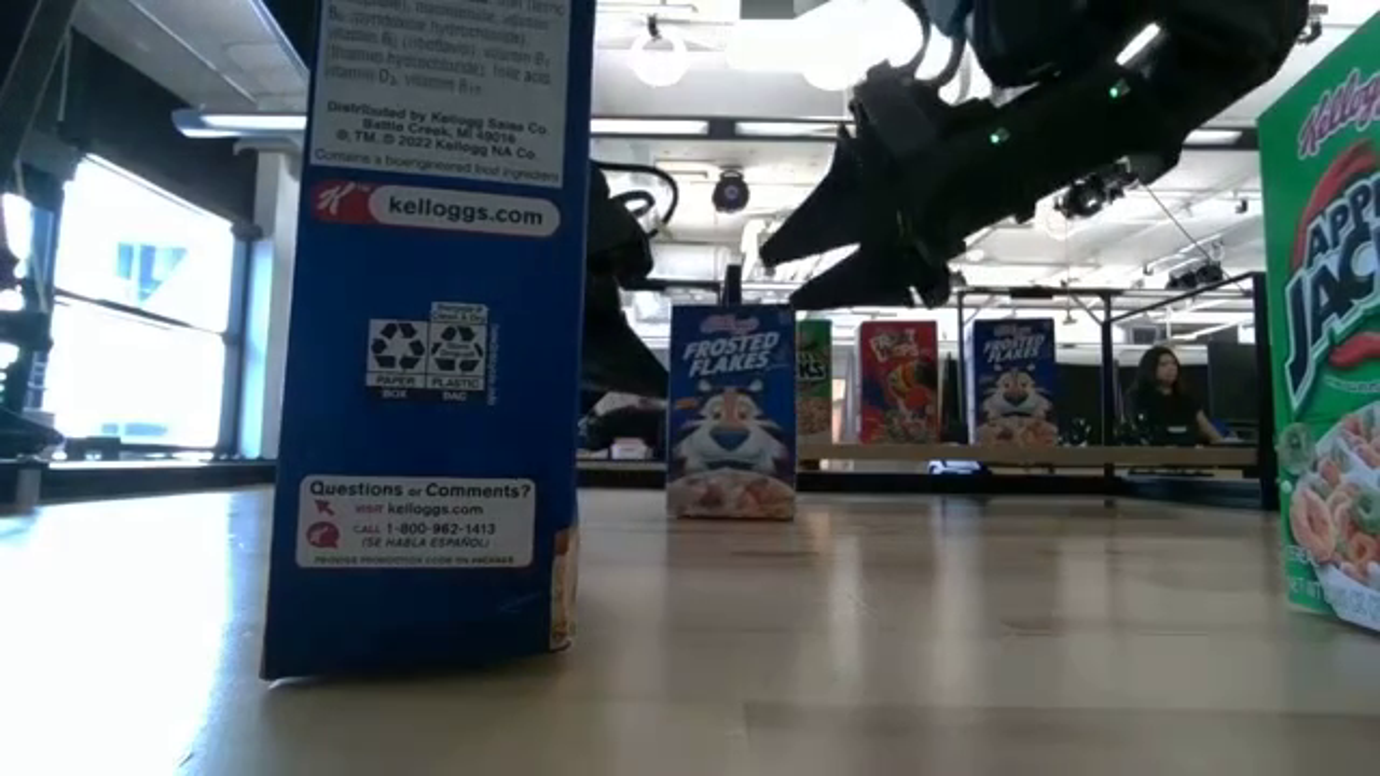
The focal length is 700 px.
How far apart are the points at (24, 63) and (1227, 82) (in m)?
0.658
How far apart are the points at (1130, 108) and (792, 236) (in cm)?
17.9
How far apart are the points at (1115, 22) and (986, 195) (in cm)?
11.2
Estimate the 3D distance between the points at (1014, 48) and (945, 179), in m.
0.099
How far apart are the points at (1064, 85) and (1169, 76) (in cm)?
5.6
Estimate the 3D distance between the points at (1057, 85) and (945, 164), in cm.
9.9
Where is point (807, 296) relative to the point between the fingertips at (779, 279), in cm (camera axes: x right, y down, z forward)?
2.1, 0.7, 2.6
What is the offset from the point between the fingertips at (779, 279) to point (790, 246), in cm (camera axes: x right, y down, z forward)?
0.0, -1.1, -4.4
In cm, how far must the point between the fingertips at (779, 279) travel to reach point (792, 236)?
4.7
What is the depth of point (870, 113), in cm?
32.7
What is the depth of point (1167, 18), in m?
0.349
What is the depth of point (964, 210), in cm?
37.8
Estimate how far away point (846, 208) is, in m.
0.370
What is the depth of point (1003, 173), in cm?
36.9
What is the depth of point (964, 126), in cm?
38.5
